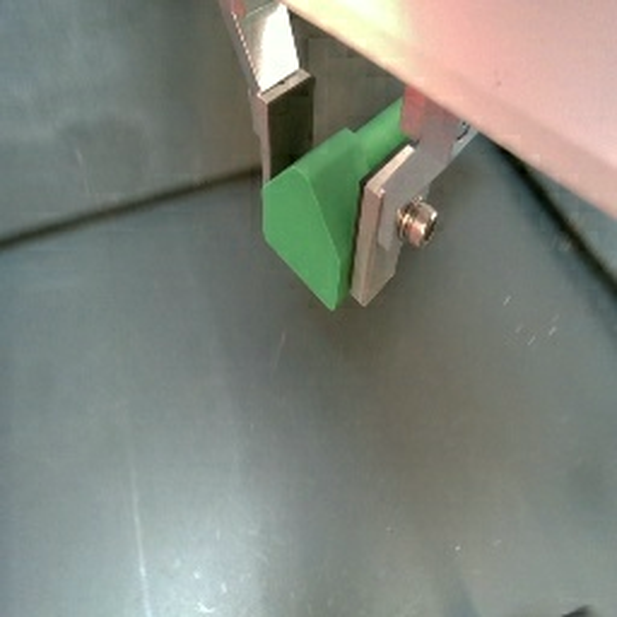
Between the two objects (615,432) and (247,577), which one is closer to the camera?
(247,577)

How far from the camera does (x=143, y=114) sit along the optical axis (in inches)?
8.19

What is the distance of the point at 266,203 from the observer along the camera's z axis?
0.147 meters

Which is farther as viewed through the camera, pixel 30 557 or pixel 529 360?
pixel 529 360

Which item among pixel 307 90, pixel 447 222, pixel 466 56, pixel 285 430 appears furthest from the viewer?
pixel 447 222

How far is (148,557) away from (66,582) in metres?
0.029

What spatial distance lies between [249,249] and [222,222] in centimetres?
2.2

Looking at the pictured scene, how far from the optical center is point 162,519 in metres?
0.149

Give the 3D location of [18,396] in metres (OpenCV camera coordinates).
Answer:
(-0.128, 0.029, 0.169)

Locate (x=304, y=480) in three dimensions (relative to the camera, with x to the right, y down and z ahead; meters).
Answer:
(0.001, 0.053, 0.157)

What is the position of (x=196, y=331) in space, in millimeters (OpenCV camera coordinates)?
(-52, 8, 187)

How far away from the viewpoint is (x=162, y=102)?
0.209 meters

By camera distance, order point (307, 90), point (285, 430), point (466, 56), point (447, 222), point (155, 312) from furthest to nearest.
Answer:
point (447, 222), point (155, 312), point (285, 430), point (307, 90), point (466, 56)

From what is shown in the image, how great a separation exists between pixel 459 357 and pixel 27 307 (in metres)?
0.218

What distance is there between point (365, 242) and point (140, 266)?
13.5 cm

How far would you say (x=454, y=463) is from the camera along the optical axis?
6.37 inches

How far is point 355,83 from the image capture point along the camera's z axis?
0.775ft

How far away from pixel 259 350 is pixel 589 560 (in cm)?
15.0

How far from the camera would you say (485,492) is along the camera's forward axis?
0.157 meters

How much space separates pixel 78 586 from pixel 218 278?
116 mm

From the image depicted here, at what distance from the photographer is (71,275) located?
20.0 centimetres

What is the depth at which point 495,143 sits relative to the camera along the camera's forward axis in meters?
0.257

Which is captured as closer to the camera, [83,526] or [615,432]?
[83,526]
